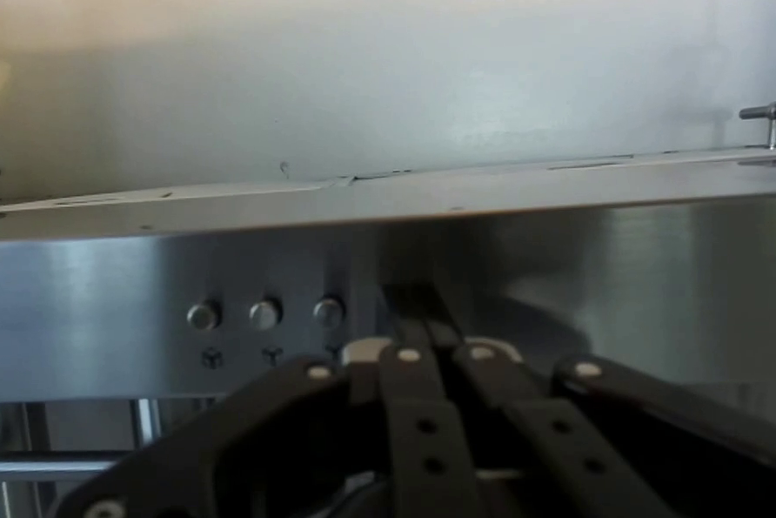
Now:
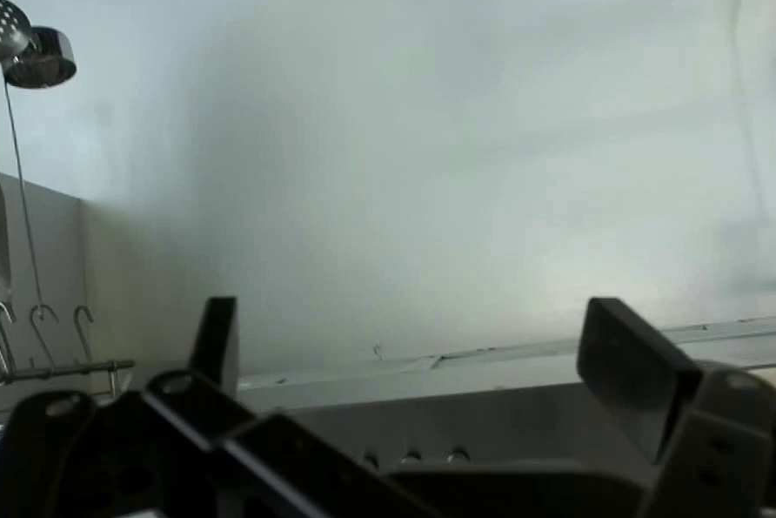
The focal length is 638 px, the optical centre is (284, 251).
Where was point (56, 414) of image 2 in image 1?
on the gripper
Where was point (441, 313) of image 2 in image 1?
[357, 131]
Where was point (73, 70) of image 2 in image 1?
out of view
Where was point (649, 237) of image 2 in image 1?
[591, 56]
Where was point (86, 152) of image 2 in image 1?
out of view
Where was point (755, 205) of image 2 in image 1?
[706, 27]
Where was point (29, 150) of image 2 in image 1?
out of view
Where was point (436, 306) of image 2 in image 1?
[352, 122]
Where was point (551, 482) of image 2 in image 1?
on the gripper
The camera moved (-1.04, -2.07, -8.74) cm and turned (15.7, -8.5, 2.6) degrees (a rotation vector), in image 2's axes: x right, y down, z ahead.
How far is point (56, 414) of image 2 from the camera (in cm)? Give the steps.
In image 1: it moves with the camera, so can't triangulate
Depth by eye ≈ 10.5 cm
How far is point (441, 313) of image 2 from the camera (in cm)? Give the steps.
In image 1: (357, 131)
Lens distortion: small
With the camera's turn undone = (357, 131) rotated by (-15.7, 8.5, -2.6) degrees = (452, 301)
Parallax in y = 301 - 313 = -12 px
Pixels from centre = 301 - 251 = 50 px
Depth = (focal length · move down - pixels from centre · move ahead) / parallax = (638 · (-2.07) - 50 · (-8.74)) / (-12) = (-1320.66 - (-437)) / (-12) = -883.66 / (-12) = 73.6 cm
